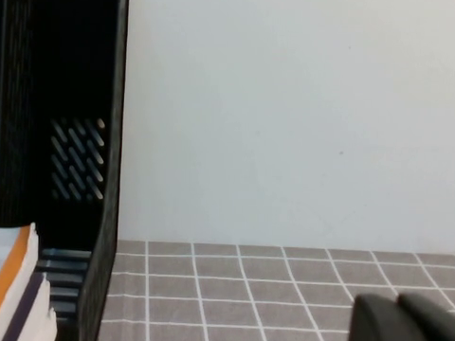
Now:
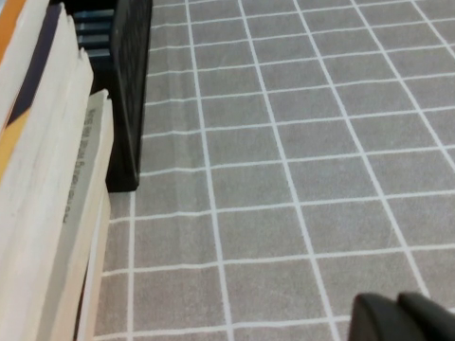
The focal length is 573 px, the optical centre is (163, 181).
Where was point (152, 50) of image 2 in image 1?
[110, 296]
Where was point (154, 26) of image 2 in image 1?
[114, 273]
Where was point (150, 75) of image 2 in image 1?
[104, 321]
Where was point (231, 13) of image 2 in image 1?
[185, 271]
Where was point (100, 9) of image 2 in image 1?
[69, 249]
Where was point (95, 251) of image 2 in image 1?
out of view
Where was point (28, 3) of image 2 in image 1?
[18, 276]
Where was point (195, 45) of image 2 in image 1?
[150, 297]
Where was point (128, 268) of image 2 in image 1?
out of view
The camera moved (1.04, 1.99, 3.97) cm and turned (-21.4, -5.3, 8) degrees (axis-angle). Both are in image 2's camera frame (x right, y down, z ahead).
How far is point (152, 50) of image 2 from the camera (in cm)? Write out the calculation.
Match in image 1: (110, 296)
Lens distortion: small
Without the rotation = (110, 296) rotated by (21.4, 5.3, -8) degrees = (165, 82)
Parallax in y = 82 - 50 = 32 px
Pixels from centre = 82 - 181 = -99 px
Depth = (focal length × move down - pixels from centre × move ahead) / parallax = (573 × 1.99 - (-99) × 3.97) / 32 = (1140.27 - (-393.03)) / 32 = 1533.3 / 32 = 47.9 cm
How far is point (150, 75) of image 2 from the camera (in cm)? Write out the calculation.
Match in image 1: (104, 321)
Lens distortion: small
Without the rotation = (104, 321) rotated by (21.4, 5.3, -8) degrees = (163, 107)
Parallax in y = 107 - 75 = 32 px
Pixels from centre = 107 - 181 = -74 px
Depth = (focal length × move down - pixels from centre × move ahead) / parallax = (573 × 1.99 - (-74) × 3.97) / 32 = (1140.27 - (-293.78)) / 32 = 1434.05 / 32 = 44.8 cm
